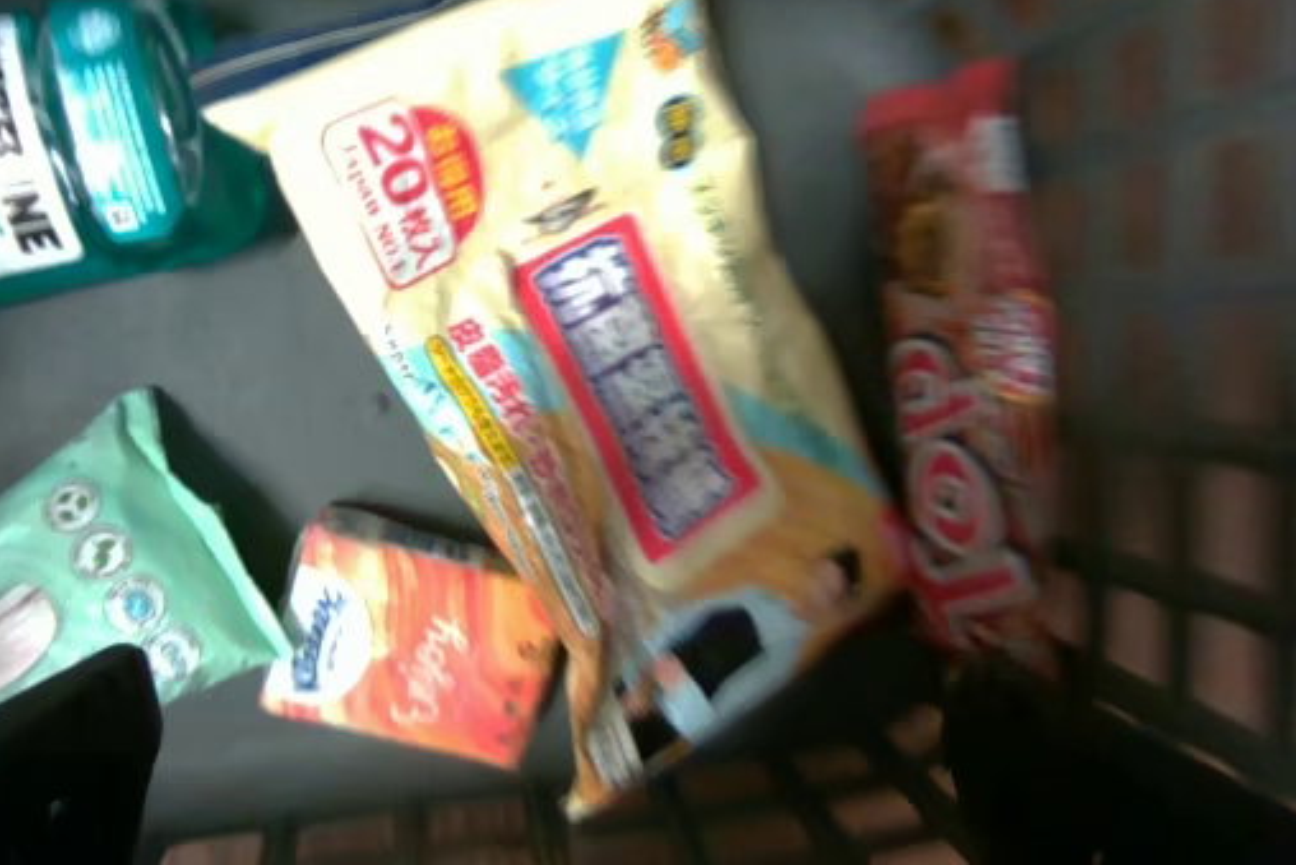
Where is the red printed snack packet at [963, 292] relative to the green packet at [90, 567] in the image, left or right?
right
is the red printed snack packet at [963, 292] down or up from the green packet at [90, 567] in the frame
up
